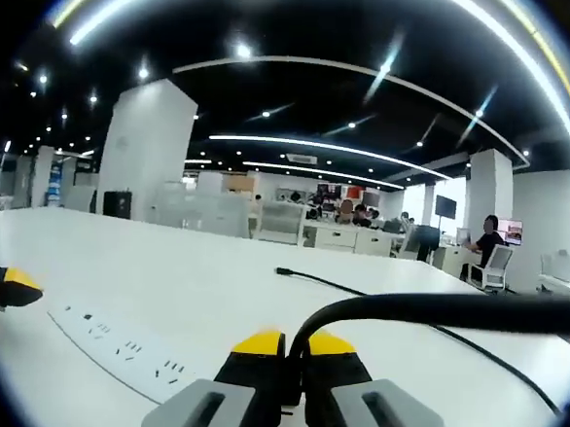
Range to the spot at (249, 191)? Answer: 2.9 m
Could you estimate how far the spot at (310, 160) is from the camera? Answer: 5.0 m
Could you check if the spot at (285, 308) is closer to the camera than 0.1 m? Answer: no
Estimate, in the real 3D scene, the distance from the spot at (154, 111) to the spot at (285, 308). Answer: 2.9 m
How far would I have to move to get from the spot at (310, 160) to the spot at (232, 185) in a straight line? Answer: 2.8 m
Along the viewing direction, how far away is the spot at (154, 111)? Answer: 2.1 m
